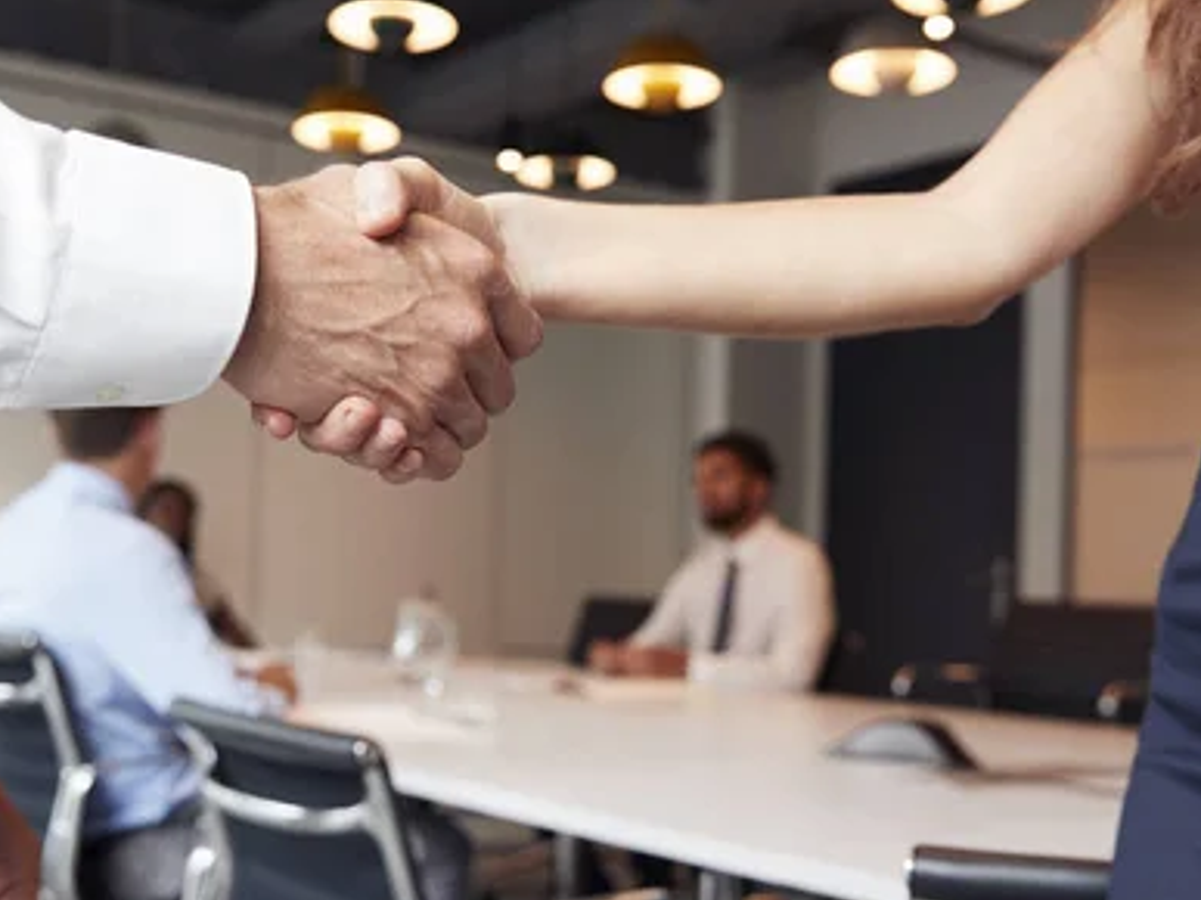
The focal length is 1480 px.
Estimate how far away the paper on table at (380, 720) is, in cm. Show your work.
Edges: (291, 716), (494, 716)
Real size ≈ 37.6 cm
Size in the image = 494 − 291 = 203 px
Distance = focal length × real size / size in the image = 1480 × 37.6 / 203 = 274.1 cm
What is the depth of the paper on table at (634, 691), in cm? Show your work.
Edges: (578, 689), (689, 689)
Real size ≈ 26.6 cm
Size in the image = 689 − 578 = 111 px
Distance = focal length × real size / size in the image = 1480 × 26.6 / 111 = 354.7 cm
